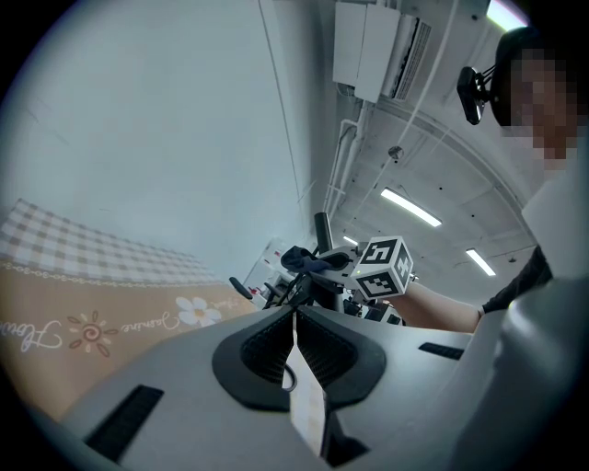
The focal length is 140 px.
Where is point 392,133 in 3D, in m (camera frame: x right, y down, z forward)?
(1.559, -1.718, 1.686)

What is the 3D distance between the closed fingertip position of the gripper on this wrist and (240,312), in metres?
0.61

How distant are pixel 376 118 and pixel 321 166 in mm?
1373

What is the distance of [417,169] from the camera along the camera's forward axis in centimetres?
190.4

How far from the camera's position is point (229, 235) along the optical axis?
48.93 inches

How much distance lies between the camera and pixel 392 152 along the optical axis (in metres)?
1.34

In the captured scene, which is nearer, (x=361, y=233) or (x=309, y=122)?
(x=309, y=122)

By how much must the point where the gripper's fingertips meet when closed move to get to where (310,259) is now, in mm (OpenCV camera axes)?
(20, -5, 187)

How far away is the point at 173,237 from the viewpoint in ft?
2.29

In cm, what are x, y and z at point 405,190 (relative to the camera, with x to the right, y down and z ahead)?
(229.1, -100.4, 242.3)

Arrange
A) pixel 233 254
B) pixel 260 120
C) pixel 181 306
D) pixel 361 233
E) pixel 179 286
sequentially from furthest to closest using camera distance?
pixel 361 233 → pixel 233 254 → pixel 260 120 → pixel 179 286 → pixel 181 306

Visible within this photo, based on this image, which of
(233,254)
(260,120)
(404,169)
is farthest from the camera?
(404,169)

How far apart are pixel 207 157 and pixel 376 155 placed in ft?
9.24

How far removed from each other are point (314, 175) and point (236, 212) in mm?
1925

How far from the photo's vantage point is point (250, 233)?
5.165ft

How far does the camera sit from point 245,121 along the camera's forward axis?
2.530ft

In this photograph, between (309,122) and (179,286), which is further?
(309,122)

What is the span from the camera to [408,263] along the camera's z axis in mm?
189

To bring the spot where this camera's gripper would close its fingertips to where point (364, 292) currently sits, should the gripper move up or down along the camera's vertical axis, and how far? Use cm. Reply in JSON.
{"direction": "down", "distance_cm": 3.9}

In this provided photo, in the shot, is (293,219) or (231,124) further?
(293,219)

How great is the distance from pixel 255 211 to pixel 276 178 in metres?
0.46

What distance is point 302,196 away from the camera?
255.1cm

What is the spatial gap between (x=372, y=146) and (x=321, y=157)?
995 millimetres

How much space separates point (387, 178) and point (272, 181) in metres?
2.49

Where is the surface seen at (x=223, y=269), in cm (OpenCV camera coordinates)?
(-80.4, 33.8, 136.7)

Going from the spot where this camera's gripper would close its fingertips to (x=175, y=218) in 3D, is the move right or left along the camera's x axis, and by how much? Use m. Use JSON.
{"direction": "left", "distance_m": 0.743}

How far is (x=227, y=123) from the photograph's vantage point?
0.67m
